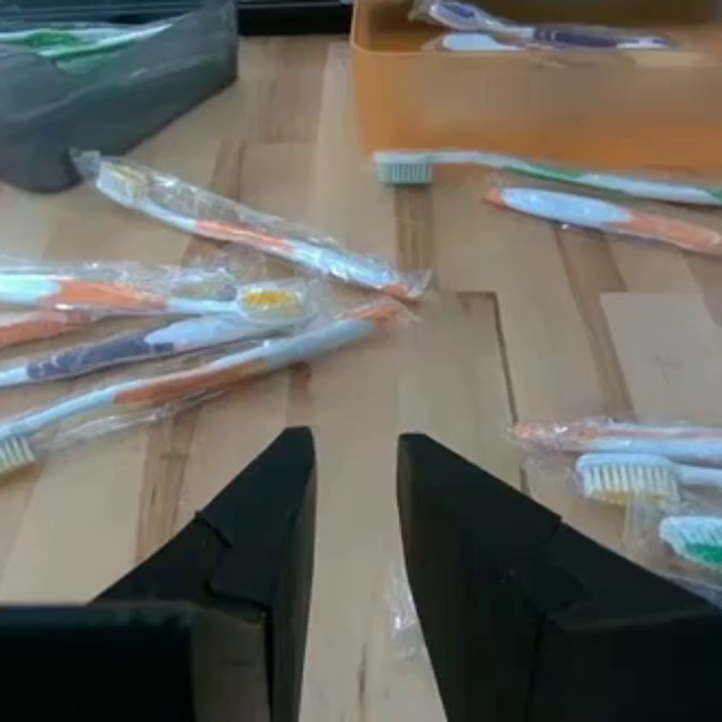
in my own camera frame should I move up or down so I'm pointing straight at the grey bin at pixel (59, 68) up
What is the projected distance from the fingertips to the grey bin at pixel (59, 68) along the approach direction? 297 mm
Does the grey bin at pixel (59, 68) lie left or right of the jaws? left
